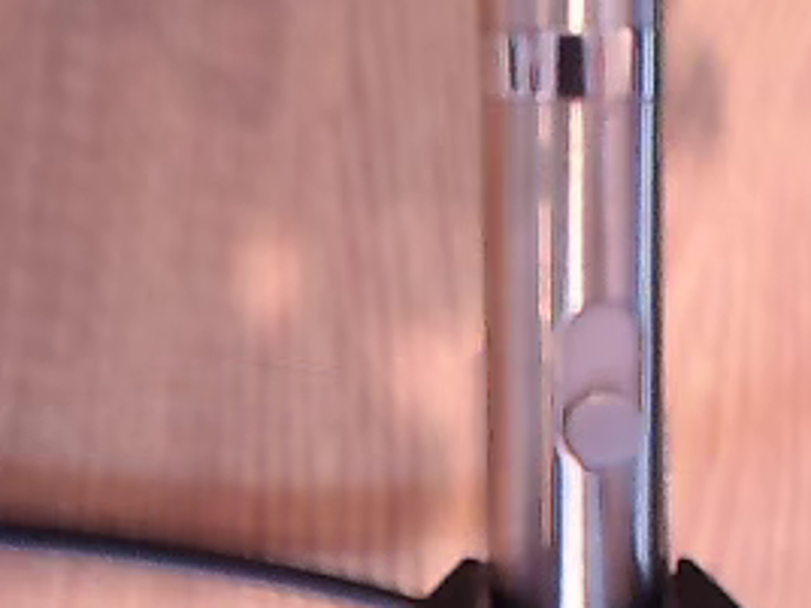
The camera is 0.224 m above the work surface.
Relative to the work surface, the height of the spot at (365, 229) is 0.000 m.
